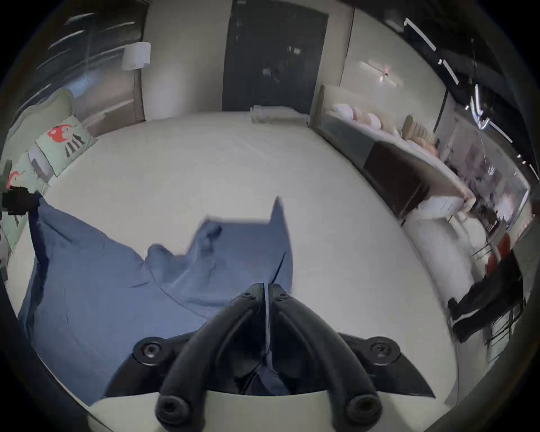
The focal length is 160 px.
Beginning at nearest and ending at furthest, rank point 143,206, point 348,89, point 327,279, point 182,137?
point 327,279 → point 143,206 → point 182,137 → point 348,89

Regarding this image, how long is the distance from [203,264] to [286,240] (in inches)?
5.02

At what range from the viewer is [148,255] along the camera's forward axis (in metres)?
0.18

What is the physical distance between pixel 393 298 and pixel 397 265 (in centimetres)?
7.5

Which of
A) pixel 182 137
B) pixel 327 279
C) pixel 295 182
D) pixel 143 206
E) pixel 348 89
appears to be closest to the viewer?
pixel 327 279

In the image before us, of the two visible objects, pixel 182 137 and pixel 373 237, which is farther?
pixel 182 137

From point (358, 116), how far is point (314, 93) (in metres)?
0.84

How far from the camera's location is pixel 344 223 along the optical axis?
0.29 metres

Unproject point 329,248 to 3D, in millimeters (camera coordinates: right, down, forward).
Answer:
(97, 51, 244)

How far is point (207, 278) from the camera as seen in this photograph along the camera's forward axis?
0.16m

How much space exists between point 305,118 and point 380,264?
773mm

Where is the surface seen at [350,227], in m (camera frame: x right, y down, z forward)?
(0.156, 0.022, 0.284)

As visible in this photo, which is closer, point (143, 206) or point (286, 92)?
point (143, 206)

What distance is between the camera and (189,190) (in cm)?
29.4

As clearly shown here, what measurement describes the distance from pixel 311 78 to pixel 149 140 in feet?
8.60

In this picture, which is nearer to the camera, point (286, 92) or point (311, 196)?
point (311, 196)

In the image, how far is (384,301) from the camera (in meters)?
0.18

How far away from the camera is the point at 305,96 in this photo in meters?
2.11

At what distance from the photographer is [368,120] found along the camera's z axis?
1.89m

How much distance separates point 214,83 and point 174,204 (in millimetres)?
2526

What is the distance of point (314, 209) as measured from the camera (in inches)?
12.01

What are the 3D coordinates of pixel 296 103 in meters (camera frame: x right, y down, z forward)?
(0.438, -1.877, 2.181)

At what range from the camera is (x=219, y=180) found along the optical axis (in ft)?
1.07
